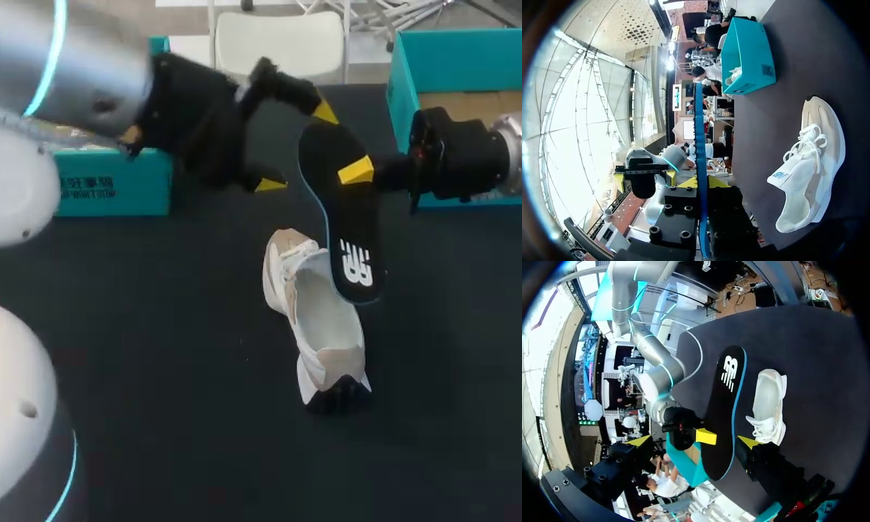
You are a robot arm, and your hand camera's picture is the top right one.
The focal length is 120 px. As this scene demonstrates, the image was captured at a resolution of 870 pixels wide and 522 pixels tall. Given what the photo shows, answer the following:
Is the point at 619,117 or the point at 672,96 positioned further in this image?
the point at 672,96

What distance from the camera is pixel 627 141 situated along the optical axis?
15.014ft

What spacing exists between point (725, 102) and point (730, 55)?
2066 mm

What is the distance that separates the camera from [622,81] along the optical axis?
13.611 ft

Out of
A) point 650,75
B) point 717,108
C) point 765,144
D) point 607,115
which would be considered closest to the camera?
point 765,144

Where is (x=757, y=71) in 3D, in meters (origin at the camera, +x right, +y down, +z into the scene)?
(0.179, -0.211, 0.312)

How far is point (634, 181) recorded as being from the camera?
21.9cm

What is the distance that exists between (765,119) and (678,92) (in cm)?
641.8

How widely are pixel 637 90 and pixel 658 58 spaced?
215.0cm

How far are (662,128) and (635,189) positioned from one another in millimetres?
6870

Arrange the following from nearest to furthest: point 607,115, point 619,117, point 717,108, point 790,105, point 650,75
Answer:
point 790,105 → point 717,108 → point 607,115 → point 619,117 → point 650,75

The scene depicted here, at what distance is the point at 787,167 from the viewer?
0.453 ft

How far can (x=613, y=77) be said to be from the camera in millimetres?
3542

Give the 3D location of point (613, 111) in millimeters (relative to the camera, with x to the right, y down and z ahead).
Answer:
(-3940, -962, 3788)

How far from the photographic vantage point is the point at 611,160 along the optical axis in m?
3.487

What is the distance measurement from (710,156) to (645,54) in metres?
5.914

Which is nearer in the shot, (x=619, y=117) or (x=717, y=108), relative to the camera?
(x=717, y=108)

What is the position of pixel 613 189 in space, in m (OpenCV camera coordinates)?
(-3.565, 2.215, 3.090)

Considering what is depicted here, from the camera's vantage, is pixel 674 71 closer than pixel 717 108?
No

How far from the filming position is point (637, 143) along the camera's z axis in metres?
5.378

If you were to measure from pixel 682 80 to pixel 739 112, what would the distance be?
19.787ft

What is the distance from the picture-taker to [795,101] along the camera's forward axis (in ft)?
0.804

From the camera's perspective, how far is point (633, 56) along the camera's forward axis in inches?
163.21
